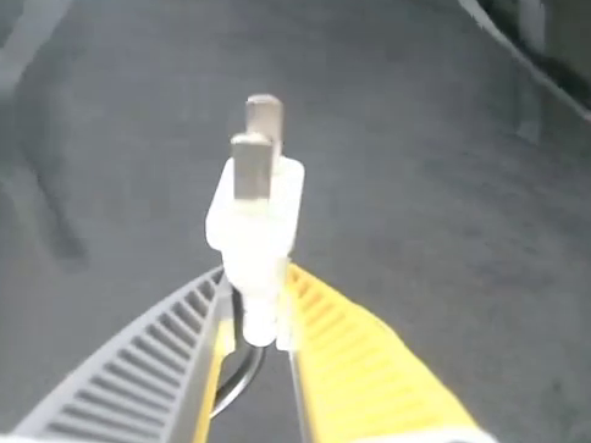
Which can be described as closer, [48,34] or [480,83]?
[480,83]

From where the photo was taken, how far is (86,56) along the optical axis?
0.206 meters

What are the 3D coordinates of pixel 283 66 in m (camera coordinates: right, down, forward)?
(-0.004, -0.051, 0.181)

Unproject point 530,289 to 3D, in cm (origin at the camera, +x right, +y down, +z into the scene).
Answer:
(7.4, 2.1, 18.0)

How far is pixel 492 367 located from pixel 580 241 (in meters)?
0.053

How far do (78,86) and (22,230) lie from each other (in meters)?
0.080

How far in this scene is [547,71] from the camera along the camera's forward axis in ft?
0.512

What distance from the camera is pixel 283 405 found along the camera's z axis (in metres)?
0.232

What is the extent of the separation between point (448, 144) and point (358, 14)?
49 mm

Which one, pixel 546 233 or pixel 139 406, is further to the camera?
pixel 546 233

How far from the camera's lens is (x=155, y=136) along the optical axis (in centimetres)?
20.8

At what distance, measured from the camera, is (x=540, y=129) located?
0.162 metres

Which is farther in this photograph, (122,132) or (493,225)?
(122,132)

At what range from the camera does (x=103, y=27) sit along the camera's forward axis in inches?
7.81

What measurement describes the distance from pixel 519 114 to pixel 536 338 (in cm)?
7.3

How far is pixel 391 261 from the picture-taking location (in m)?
0.193

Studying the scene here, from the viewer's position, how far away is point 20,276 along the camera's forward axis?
0.262m

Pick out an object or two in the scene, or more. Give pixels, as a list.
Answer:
- two-prong plug (254, 206)
